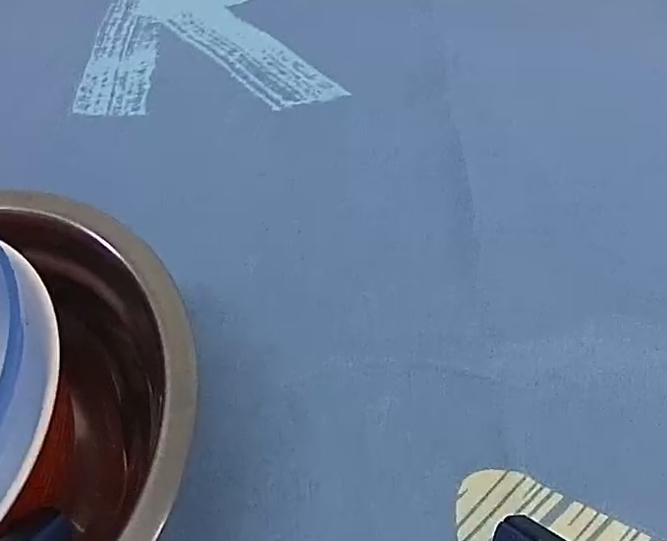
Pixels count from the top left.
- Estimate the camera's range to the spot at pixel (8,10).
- About 0.364 m.
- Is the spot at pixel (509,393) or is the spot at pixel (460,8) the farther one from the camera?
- The spot at pixel (460,8).
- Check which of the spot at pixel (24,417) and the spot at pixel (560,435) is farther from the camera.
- The spot at pixel (560,435).
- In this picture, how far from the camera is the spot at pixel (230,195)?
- About 0.253 m.
